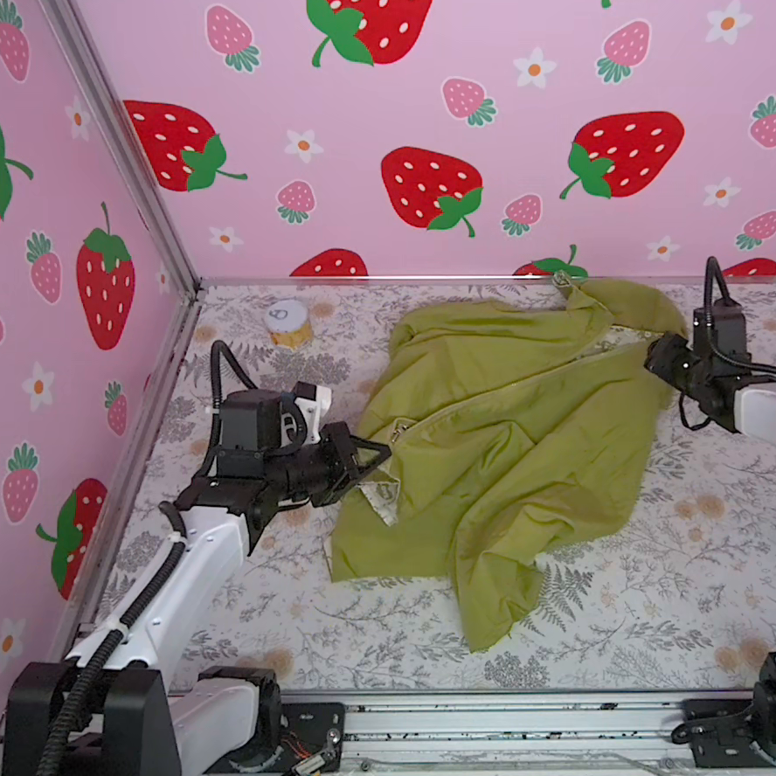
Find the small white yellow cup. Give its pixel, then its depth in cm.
(287, 324), 110.8 cm
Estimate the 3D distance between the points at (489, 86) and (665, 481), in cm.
66.3
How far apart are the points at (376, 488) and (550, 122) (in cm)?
63.2
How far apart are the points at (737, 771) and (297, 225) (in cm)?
104.3
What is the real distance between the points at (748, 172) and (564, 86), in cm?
37.0
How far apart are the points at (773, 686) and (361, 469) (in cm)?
51.0
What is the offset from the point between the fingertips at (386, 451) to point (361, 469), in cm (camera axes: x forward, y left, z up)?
-5.9, 2.4, -1.2
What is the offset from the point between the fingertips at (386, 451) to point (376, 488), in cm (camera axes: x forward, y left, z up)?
8.9, 2.5, -6.9
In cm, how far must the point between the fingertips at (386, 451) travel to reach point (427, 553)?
16.7
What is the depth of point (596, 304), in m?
1.109
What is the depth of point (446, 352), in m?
1.037
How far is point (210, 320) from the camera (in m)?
1.188
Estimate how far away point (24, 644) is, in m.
0.800
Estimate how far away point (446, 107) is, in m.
1.008
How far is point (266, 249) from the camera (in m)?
1.222
